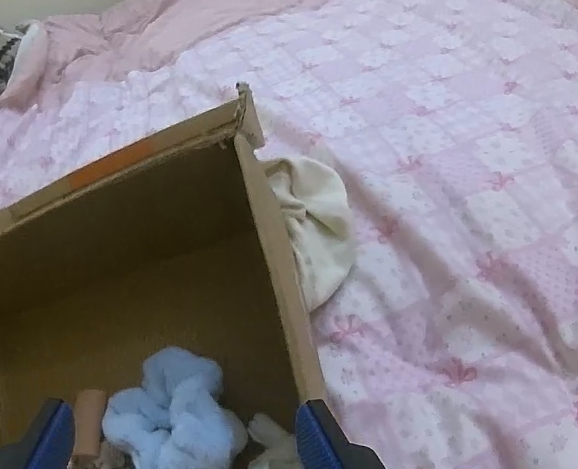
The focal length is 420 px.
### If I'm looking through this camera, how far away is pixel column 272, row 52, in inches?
That's 25.7 in.

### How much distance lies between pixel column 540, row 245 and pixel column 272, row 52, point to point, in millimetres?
It's about 526 mm.

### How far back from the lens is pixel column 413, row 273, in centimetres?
About 30.6 cm.

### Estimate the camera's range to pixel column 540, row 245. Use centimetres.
I'd say 27.7 cm.

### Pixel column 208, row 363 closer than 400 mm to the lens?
Yes.

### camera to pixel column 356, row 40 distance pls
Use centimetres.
It's about 60.8 cm away.

